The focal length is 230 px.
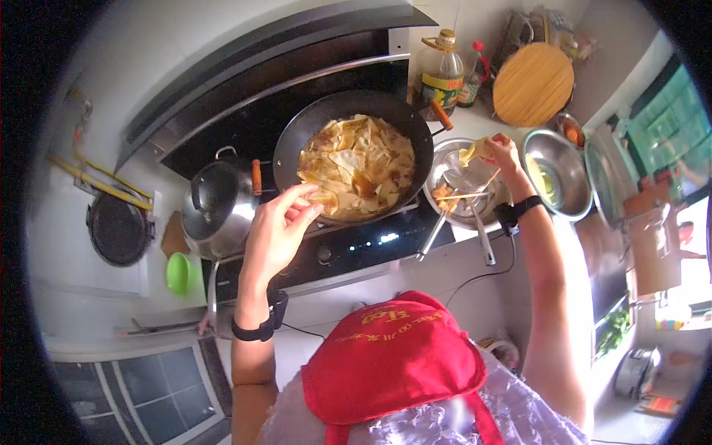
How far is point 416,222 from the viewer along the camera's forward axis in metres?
0.681

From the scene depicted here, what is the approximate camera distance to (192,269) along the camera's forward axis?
0.590 metres

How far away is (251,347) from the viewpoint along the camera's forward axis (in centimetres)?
27.0

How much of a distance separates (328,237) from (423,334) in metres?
0.435

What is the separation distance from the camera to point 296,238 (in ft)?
0.923

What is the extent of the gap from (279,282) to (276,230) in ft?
1.466

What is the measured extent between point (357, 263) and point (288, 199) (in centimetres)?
40.0

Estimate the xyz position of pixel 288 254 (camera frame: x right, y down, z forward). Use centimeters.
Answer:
(-11.1, 2.7, 27.5)

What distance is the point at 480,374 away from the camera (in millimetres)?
202

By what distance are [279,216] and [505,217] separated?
1.353ft

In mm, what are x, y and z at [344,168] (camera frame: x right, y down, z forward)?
(-84, -174, 603)

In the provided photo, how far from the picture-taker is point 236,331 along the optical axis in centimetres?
26.2

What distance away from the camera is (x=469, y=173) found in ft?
2.167

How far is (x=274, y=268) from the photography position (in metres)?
0.266

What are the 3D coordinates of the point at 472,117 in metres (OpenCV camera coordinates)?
(0.418, -0.499, 0.839)

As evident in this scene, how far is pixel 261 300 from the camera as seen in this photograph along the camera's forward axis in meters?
0.272
